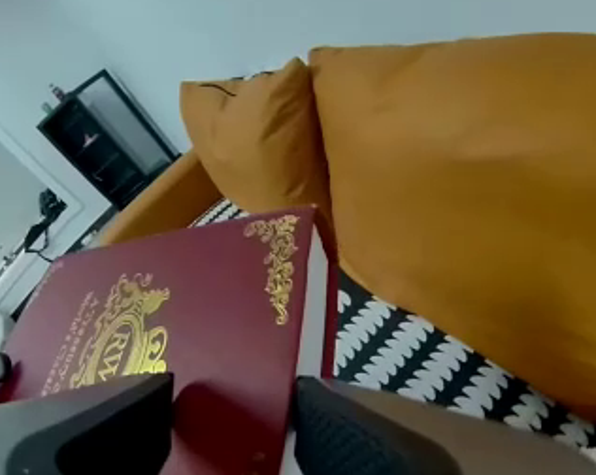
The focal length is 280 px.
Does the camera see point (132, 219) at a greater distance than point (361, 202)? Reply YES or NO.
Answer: YES
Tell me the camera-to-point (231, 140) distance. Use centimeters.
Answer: About 48.3 cm
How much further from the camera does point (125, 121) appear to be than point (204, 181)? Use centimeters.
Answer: About 99.5 cm
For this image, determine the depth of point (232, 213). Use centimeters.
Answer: About 80.9 cm
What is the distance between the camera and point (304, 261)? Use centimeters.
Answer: About 11.4 cm
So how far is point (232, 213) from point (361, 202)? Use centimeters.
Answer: About 51.0 cm
